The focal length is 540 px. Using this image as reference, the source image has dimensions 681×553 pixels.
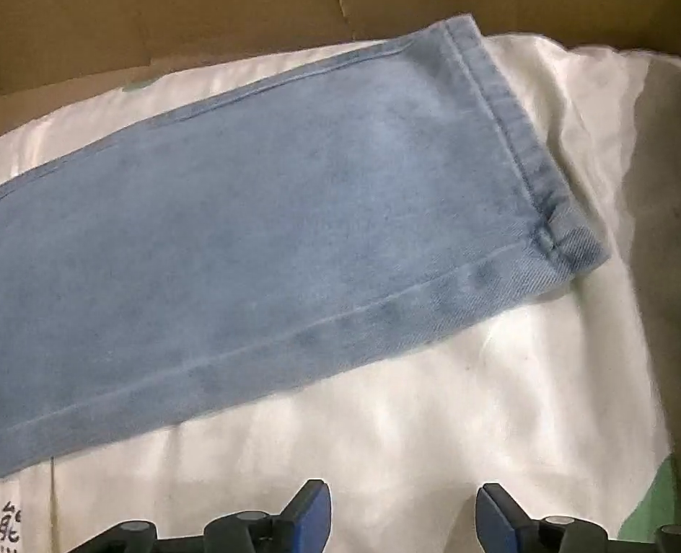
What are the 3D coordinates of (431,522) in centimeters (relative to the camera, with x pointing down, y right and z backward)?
(8.3, 3.0, -16.5)

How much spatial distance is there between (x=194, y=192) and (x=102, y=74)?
32.1 centimetres

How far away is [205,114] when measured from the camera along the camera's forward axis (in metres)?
0.344

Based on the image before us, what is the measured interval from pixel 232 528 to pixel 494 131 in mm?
222

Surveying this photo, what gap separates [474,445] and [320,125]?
201 mm

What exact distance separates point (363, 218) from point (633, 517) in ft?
0.560

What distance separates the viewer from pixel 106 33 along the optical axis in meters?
0.459

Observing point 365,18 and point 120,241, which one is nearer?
point 120,241

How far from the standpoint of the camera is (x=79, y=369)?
244 millimetres

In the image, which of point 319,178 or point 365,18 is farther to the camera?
point 365,18

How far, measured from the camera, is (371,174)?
10.41 inches

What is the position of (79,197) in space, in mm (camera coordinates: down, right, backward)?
(-60, -178, -332)

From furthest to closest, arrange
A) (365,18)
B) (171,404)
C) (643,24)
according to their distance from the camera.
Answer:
(365,18)
(643,24)
(171,404)

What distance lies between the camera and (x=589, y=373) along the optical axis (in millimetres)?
175

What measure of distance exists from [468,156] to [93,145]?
278 mm

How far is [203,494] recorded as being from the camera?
194 mm

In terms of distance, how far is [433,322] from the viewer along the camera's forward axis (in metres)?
0.207

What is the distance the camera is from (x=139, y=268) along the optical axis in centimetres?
27.3

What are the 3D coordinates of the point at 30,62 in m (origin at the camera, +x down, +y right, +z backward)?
(-0.271, -0.375, -0.531)

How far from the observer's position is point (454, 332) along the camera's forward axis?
203mm

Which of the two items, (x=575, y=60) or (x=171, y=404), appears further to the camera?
(x=575, y=60)

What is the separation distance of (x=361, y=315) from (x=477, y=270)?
1.99 inches

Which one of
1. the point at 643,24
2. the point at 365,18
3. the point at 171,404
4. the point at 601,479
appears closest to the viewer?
the point at 601,479
